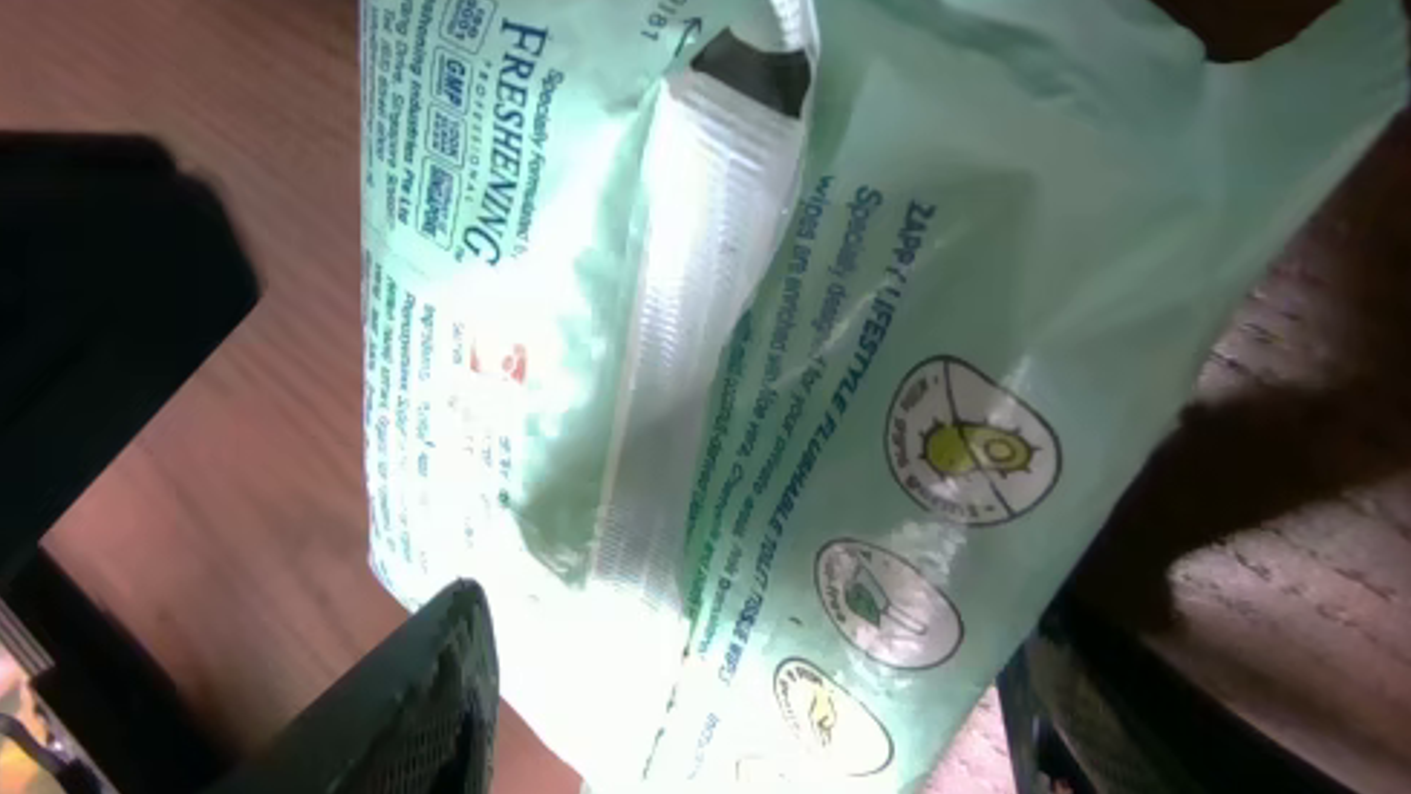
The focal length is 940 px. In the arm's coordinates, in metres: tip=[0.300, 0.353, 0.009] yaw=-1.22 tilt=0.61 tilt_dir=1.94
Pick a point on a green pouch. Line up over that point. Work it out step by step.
Green pouch: pixel (835, 203)
Spot straight below the gripper: (719, 648)
Offset right in the image ~ 0.013 m
Offset up in the image ~ 0.052 m
Image right, in the arm's axes = (cos(yaw), sin(yaw)) = (cos(-1.22), sin(-1.22)) = (0.344, -0.939)
Image up, in the arm's axes = (-sin(yaw), cos(yaw)) = (0.939, 0.344)
Move = offset right * image right + offset up * image up = 0.013 * (0.344, -0.939) + 0.052 * (0.939, 0.344) = (0.053, 0.006) m
New position = tip + move = (0.300, 0.353) + (0.053, 0.006) = (0.353, 0.359) m
Distance to move = sqrt(0.053**2 + 0.006**2) = 0.053 m
Lined up already (within 0.02 m)? 0.053 >= 0.02, so no
